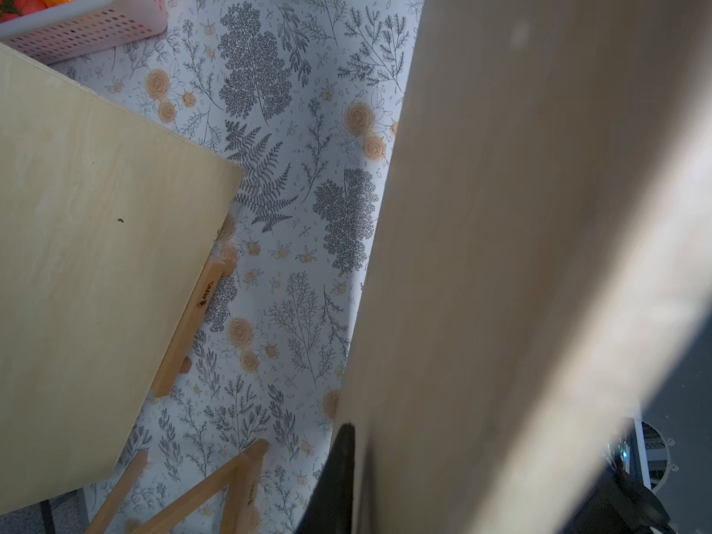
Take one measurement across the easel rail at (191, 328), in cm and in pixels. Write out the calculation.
Actual size ≈ 20.0 cm
Opposite edges: (161, 397), (223, 259)
Size in pixels = sqrt((223 - 161)^2 + (397 - 259)^2) = 151 px
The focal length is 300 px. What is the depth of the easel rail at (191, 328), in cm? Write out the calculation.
Distance = focal length * actual size / size in pixels = 300 * 20.0 / 151 = 39.7 cm
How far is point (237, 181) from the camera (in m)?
0.363
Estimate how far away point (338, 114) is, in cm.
40.4
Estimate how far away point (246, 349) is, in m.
0.445
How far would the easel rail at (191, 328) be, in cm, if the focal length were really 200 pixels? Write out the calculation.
Distance = focal length * actual size / size in pixels = 200 * 20.0 / 151 = 26.5 cm
